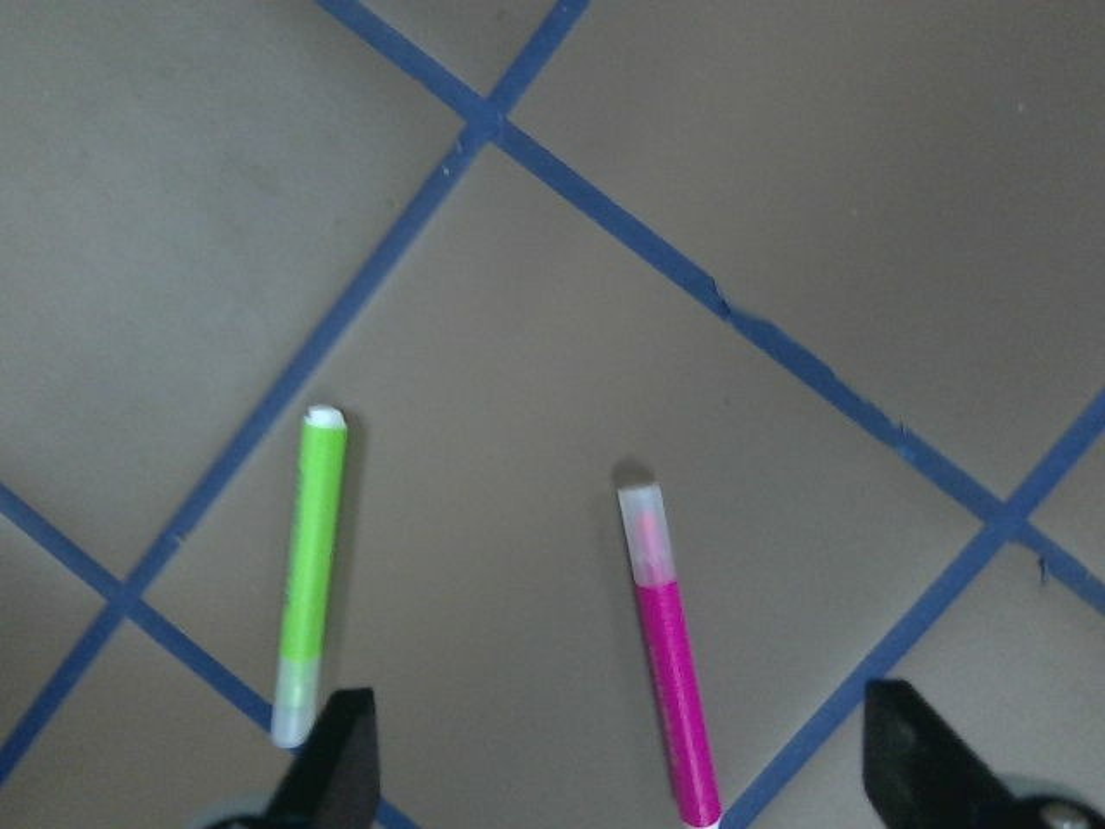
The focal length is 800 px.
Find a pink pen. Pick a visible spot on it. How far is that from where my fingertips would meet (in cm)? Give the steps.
Where the fingertips would meet: at (615, 703), depth ~ 16.0 cm
Pink pen: at (643, 501), depth ~ 29.4 cm
Ahead = object depth - fingertip depth = 29.4 - 16.0 = 13.4 cm
Right of the fingertips ~ 2.0 cm
Down from the fingertips ~ -2.6 cm
Straight-line distance = sqrt(ahead**2 + right**2 + down**2) = sqrt(13.4**2 + 2.0**2 + (-2.6)**2) = 13.8 cm
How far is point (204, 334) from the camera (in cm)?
31.2
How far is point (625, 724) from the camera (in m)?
0.308
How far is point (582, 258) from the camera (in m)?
0.295
